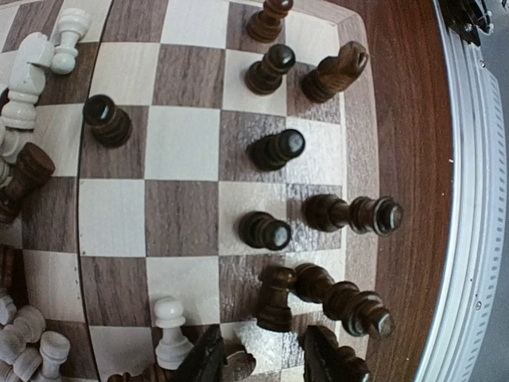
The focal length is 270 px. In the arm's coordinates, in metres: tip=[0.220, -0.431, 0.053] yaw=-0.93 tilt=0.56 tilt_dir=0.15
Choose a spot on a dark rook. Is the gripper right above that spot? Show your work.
Dark rook: pixel (274, 299)
Where the gripper would land: (257, 327)
Offset right in the image ~ 0.007 m
Offset up in the image ~ 0.012 m
Image right, in the arm's axes = (cos(yaw), sin(yaw)) = (cos(-0.93), sin(-0.93)) = (0.598, -0.802)
Image up, in the arm's axes = (-sin(yaw), cos(yaw)) = (0.802, 0.598)
Move = offset right * image right + offset up * image up = 0.007 * (0.598, -0.802) + 0.012 * (0.802, 0.598) = (0.014, 0.002) m
Goal = tip + move = (0.220, -0.431) + (0.014, 0.002) = (0.234, -0.429) m
Distance to move = sqrt(0.014**2 + 0.002**2) = 0.014 m
Lined up (within 0.02 m)? 0.014 < 0.02, so yes
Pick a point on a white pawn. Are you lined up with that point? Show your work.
White pawn: pixel (168, 321)
Where the gripper would land: (257, 327)
Offset right in the image ~ -0.037 m
Offset up in the image ~ 0.006 m
Image right, in the arm's axes = (cos(yaw), sin(yaw)) = (cos(-0.93), sin(-0.93)) = (0.598, -0.802)
Image up, in the arm's axes = (-sin(yaw), cos(yaw)) = (0.802, 0.598)
Move = offset right * image right + offset up * image up = -0.037 * (0.598, -0.802) + 0.006 * (0.802, 0.598) = (-0.017, 0.033) m
Goal = tip + move = (0.220, -0.431) + (-0.017, 0.033) = (0.203, -0.398) m
Distance to move = sqrt((-0.017)**2 + 0.033**2) = 0.037 m
Lined up (within 0.02 m)? 0.037 >= 0.02, so no
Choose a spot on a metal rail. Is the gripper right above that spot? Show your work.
Metal rail: pixel (469, 199)
Where the gripper would land: (257, 327)
Offset right in the image ~ 0.215 m
Offset up in the image ~ 0.061 m
Image right, in the arm's axes = (cos(yaw), sin(yaw)) = (cos(-0.93), sin(-0.93)) = (0.598, -0.802)
Image up, in the arm's axes = (-sin(yaw), cos(yaw)) = (0.802, 0.598)
Move = offset right * image right + offset up * image up = 0.215 * (0.598, -0.802) + 0.061 * (0.802, 0.598) = (0.177, -0.136) m
Goal = tip + move = (0.220, -0.431) + (0.177, -0.136) = (0.397, -0.567) m
Distance to move = sqrt(0.177**2 + (-0.136)**2) = 0.223 m
Lined up (within 0.02 m)? 0.223 >= 0.02, so no
